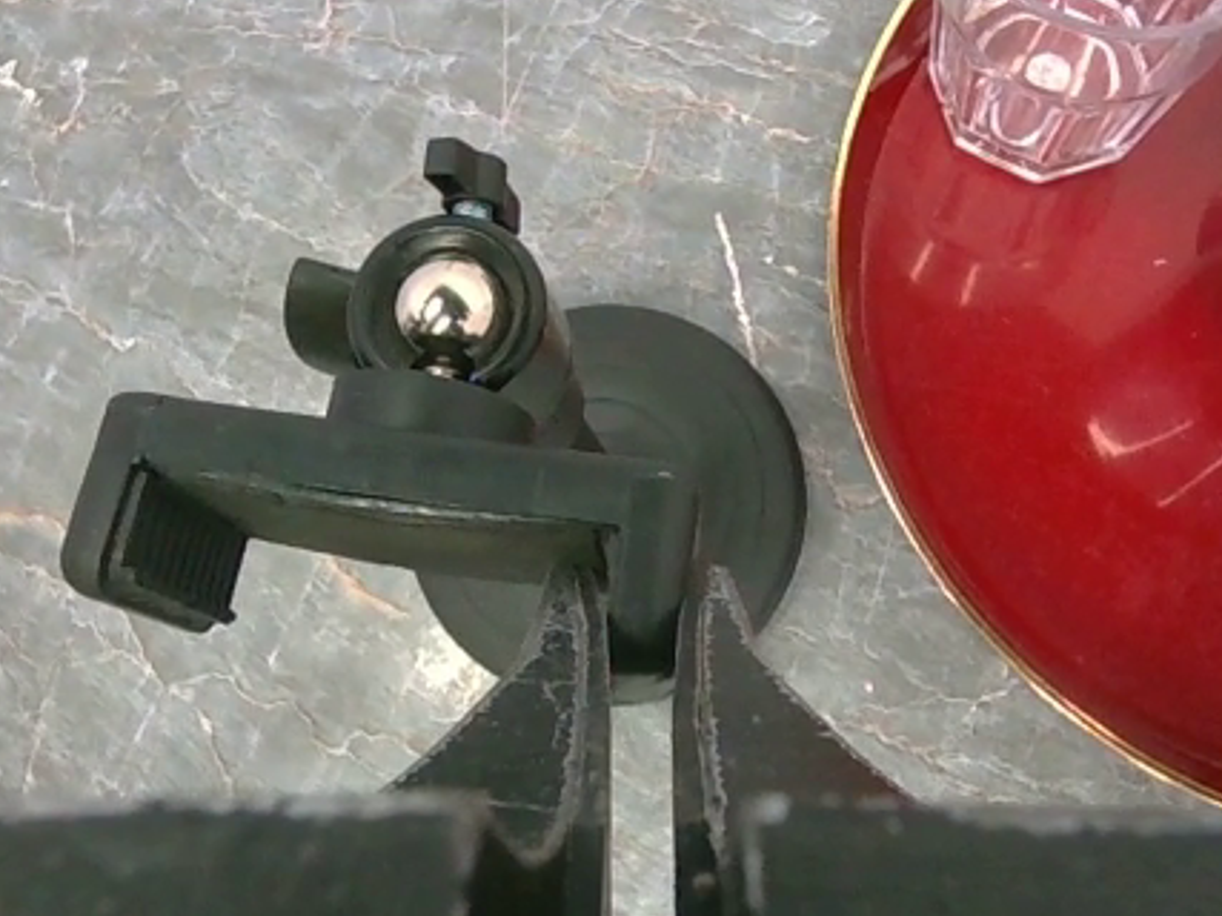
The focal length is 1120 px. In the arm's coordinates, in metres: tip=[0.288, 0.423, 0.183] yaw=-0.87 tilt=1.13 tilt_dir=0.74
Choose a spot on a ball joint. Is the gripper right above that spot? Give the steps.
Ball joint: at (436, 307)
Going straight down, the gripper lands at: (650, 596)
Error right in the image ≈ -0.027 m
Error up in the image ≈ 0.037 m
Image right, in the arm's axes = (cos(yaw), sin(yaw)) = (cos(-0.87), sin(-0.87)) = (0.645, -0.764)
Image up, in the arm's axes = (-sin(yaw), cos(yaw)) = (0.764, 0.645)
Move = error right · image right + error up · image up = -0.027 · (0.645, -0.764) + 0.037 · (0.764, 0.645) = (0.011, 0.044) m
Goal = tip + move = (0.288, 0.423) + (0.011, 0.044) = (0.299, 0.467) m
Length of the move = √(0.011² + 0.044²) = 0.045 m
Lined up (within 0.02 m)? 0.045 ≥ 0.02, so no
